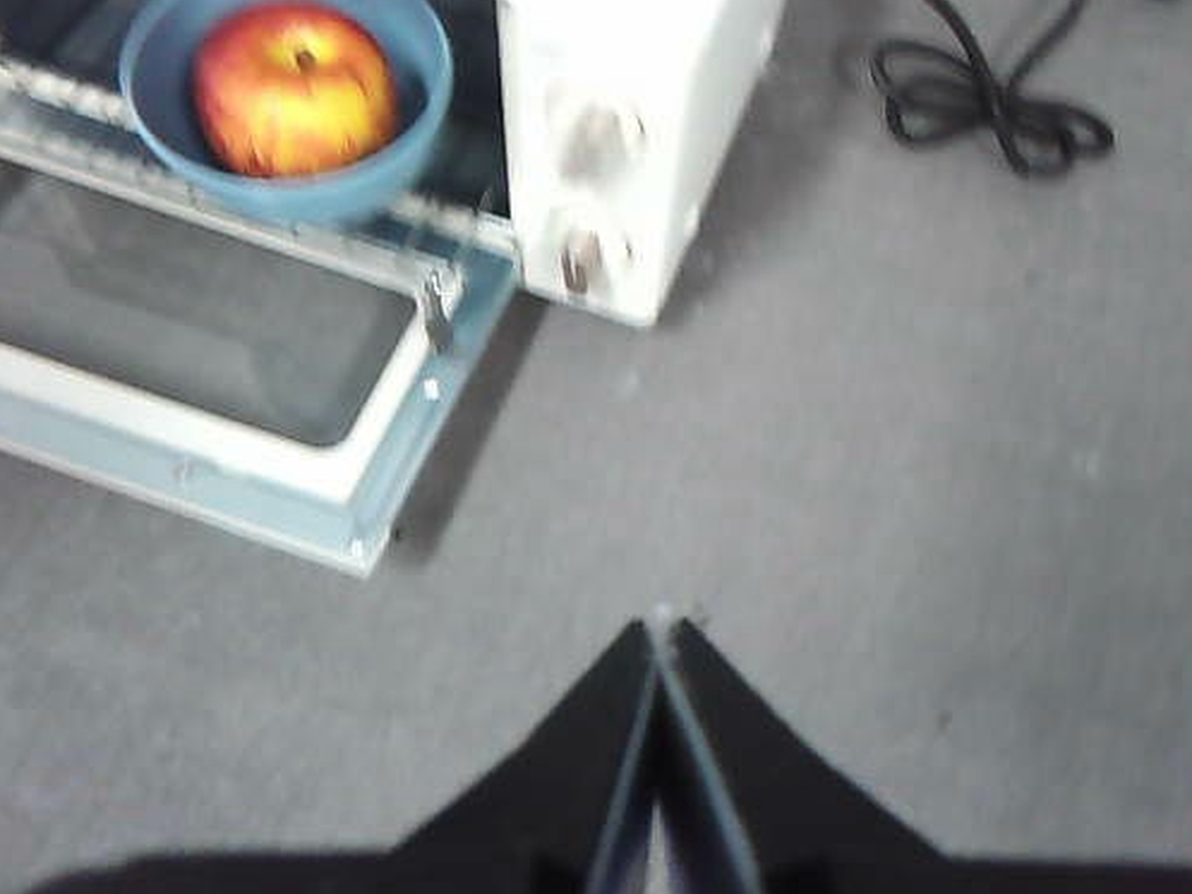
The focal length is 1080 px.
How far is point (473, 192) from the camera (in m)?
0.476
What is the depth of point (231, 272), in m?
0.525
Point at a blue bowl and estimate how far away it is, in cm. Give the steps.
Pixel: (169, 32)
Endpoints: (121, 85), (452, 85)
Size in the image = 452 − 121 = 331 px
Actual size ≈ 11.2 cm
Distance from the camera = focal length × actual size ÷ size in the image = 1080 × 11.2 ÷ 331 = 36.5 cm
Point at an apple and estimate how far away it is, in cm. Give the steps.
Pixel: (291, 80)
Endpoints: (198, 110), (387, 63)
Size in the image = √((387 − 198)² + (110 − 63)²) = 195 px
Actual size ≈ 7.0 cm
Distance from the camera = focal length × actual size ÷ size in the image = 1080 × 7.0 ÷ 195 = 38.8 cm
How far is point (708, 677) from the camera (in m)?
0.111
